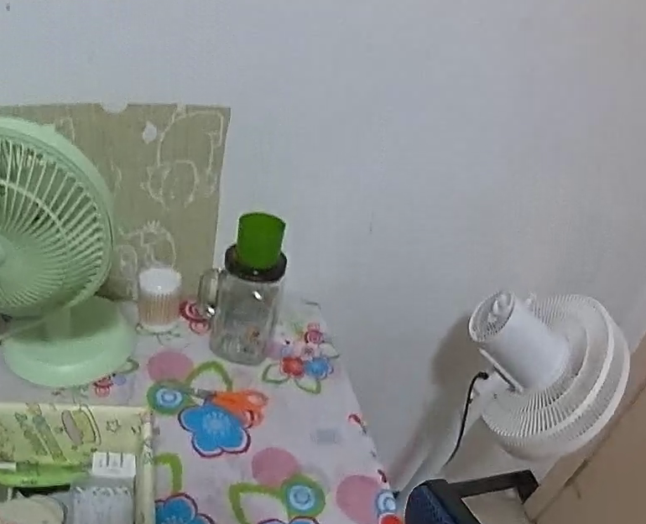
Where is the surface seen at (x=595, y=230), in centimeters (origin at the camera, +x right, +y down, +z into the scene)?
(54.5, -7.9, 92.5)

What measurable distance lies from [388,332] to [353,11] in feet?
1.744

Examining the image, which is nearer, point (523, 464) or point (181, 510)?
point (181, 510)

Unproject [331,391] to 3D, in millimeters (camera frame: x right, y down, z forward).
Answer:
(14, 161, 636)

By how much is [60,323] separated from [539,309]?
0.716m

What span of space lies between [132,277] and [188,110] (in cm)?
25.3

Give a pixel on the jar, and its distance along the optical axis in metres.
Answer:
(247, 308), 0.596 metres

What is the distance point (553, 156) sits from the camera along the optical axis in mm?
800

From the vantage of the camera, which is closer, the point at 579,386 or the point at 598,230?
the point at 579,386

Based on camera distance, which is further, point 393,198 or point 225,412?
point 393,198

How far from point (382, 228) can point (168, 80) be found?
374 mm

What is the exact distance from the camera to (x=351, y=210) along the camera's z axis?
0.746 meters

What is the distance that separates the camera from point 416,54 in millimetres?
646

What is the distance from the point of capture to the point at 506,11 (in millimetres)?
643

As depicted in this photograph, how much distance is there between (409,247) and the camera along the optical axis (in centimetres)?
81.3

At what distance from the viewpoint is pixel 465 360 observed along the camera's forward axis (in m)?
1.011

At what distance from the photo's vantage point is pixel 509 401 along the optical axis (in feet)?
2.621

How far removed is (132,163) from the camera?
1.997 ft
